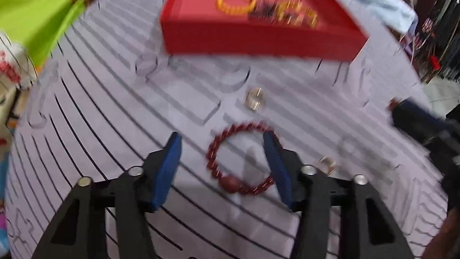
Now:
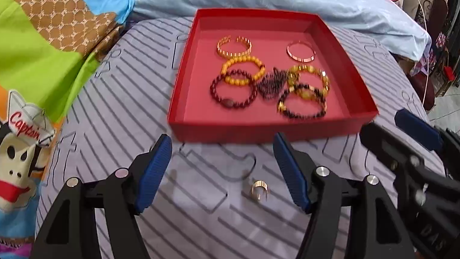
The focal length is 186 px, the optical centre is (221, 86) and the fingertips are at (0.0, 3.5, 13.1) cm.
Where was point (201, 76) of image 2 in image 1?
[191, 6]
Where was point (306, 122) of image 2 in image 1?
[298, 29]
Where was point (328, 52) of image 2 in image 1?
out of view
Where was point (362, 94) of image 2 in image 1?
[350, 23]
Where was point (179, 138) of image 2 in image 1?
[168, 49]
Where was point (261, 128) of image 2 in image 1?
[254, 32]
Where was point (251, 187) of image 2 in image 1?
[246, 96]
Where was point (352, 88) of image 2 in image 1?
[339, 20]
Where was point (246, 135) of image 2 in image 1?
[239, 40]
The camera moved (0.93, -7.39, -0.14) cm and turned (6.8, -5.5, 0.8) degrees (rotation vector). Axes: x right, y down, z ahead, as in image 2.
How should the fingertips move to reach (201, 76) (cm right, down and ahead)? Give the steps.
In image 1: (191, 6)
Lens distortion: too large to triangulate
Depth ~ 27.4 cm
Right of the camera = (x - centre x) * depth / focal length = (201 - 221) * 27.4 / 186 = -2.9 cm
Down from the camera = (y - centre y) * depth / focal length = (76 - 86) * 27.4 / 186 = -1.5 cm
From the fingertips = (right, down, depth) - fingertips = (-2.9, -1.5, 27.4) - (0.0, 3.5, 13.1) = (-2.9, -5.0, 14.3) cm
Would closing now pinch that exact spot? no
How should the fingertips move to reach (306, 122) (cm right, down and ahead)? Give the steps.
In image 1: (298, 29)
Lens distortion: too large to triangulate
Depth ~ 16.3 cm
Right of the camera ~ 8.2 cm
Down from the camera ~ 3.4 cm
From the fingertips = (right, down, depth) - fingertips = (8.2, 3.4, 16.3) - (0.0, 3.5, 13.1) = (8.2, -0.1, 3.2) cm
Would closing now pinch that exact spot? no
